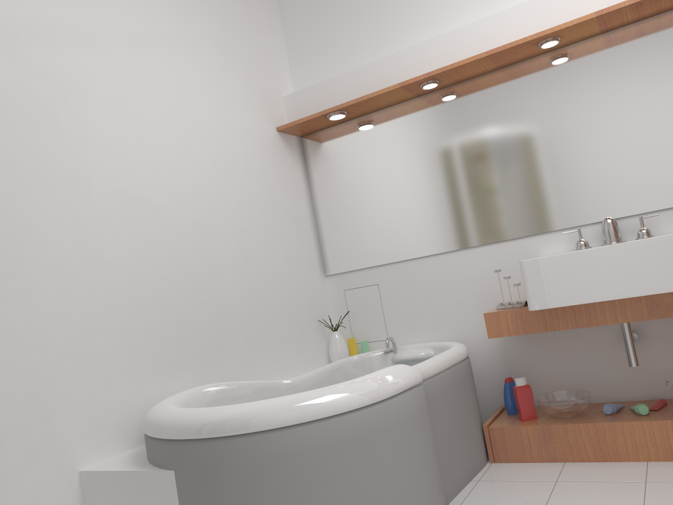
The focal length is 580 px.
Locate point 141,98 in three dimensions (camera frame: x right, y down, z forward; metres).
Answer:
(-0.85, -0.68, 2.55)

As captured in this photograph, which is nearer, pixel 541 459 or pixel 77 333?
pixel 77 333

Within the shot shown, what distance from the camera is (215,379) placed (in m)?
2.62

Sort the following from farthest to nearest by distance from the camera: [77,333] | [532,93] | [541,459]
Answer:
[532,93] → [541,459] → [77,333]

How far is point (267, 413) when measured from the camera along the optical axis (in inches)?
65.6

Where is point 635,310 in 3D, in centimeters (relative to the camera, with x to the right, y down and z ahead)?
(126, 25, 246)

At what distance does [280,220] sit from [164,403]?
147cm

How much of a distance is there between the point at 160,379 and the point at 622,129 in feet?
7.81

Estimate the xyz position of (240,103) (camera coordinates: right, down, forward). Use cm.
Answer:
(-52, -81, 318)

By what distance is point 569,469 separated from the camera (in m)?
2.53

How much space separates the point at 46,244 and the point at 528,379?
2346 mm

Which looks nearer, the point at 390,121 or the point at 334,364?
the point at 334,364

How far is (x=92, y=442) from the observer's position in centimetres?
204

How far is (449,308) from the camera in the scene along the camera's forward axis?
3232 mm

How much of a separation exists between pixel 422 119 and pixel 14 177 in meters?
2.10

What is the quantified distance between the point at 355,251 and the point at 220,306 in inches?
41.0

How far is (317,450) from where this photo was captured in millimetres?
1662

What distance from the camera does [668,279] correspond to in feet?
7.31

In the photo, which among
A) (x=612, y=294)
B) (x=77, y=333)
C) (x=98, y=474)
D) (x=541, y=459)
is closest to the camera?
(x=98, y=474)

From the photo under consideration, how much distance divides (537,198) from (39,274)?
7.52 ft

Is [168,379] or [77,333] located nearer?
[77,333]

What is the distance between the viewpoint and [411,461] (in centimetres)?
183

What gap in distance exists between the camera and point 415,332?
10.9 ft
